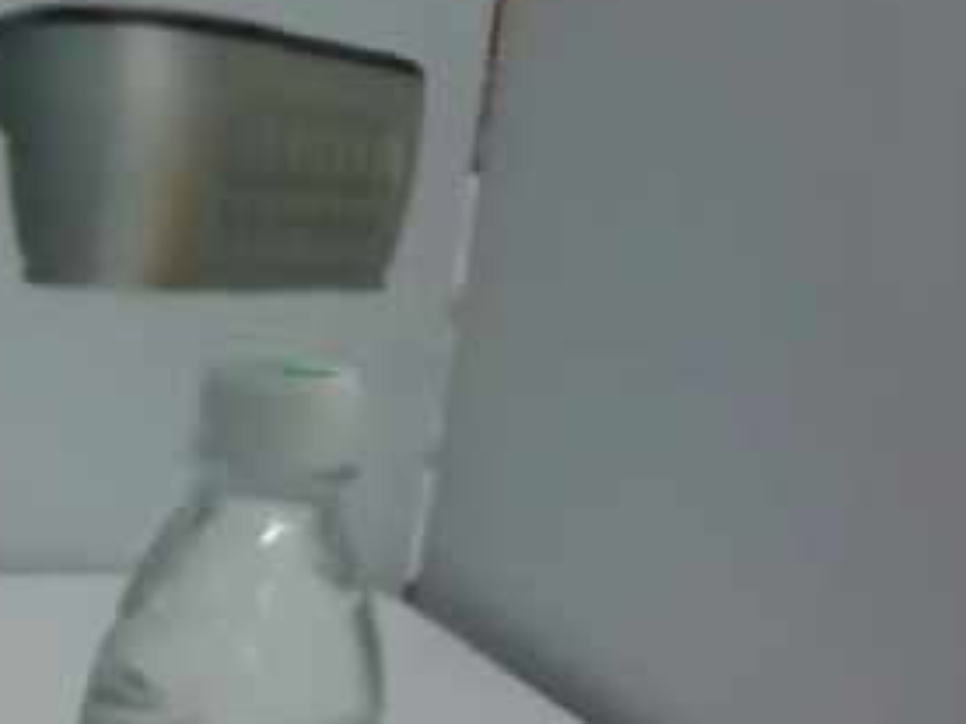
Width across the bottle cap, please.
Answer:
2.0 cm
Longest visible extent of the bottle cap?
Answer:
3.1 cm
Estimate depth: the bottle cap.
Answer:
39.6 cm
